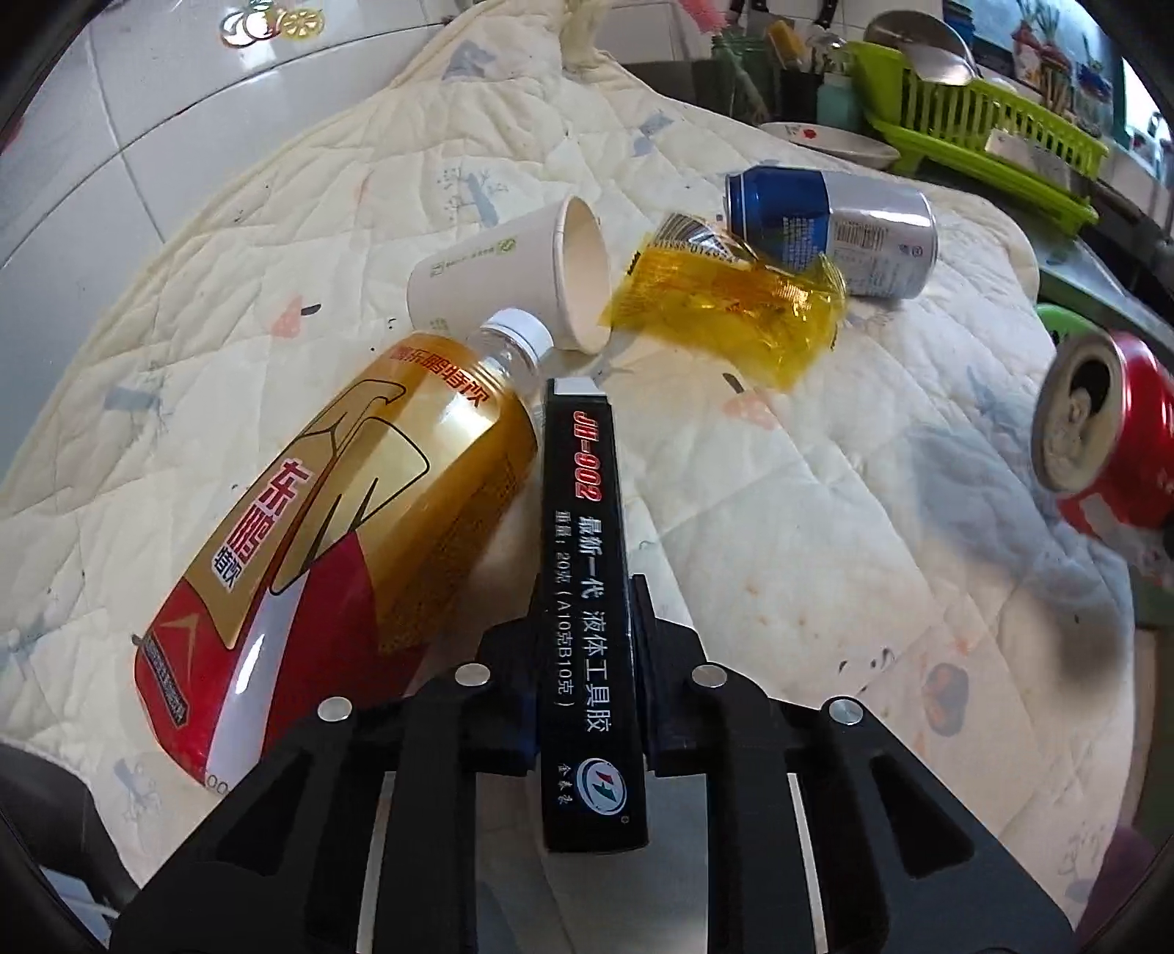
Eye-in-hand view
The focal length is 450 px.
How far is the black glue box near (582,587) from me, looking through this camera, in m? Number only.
0.092
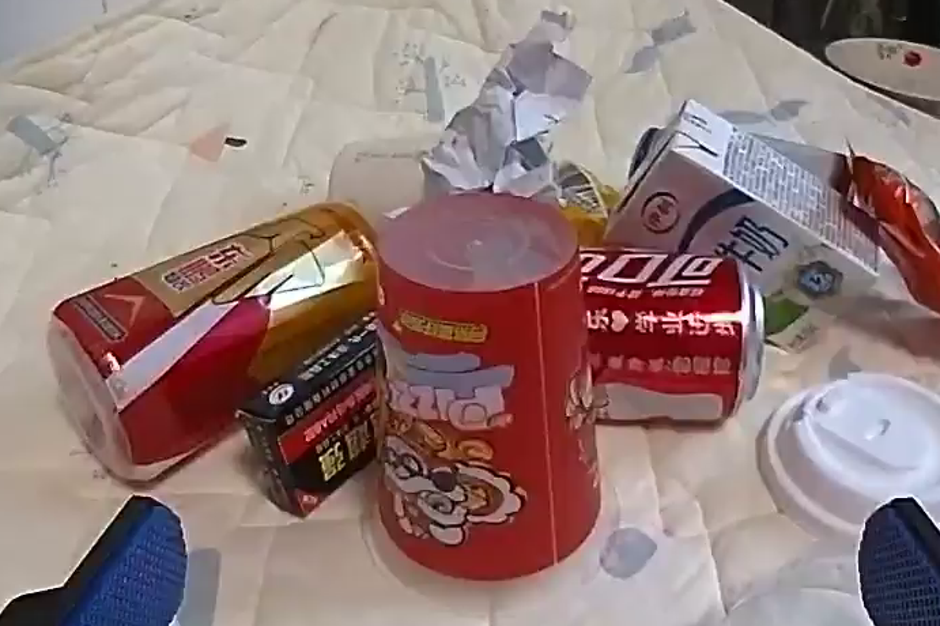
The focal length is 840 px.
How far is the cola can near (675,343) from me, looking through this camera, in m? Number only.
0.297
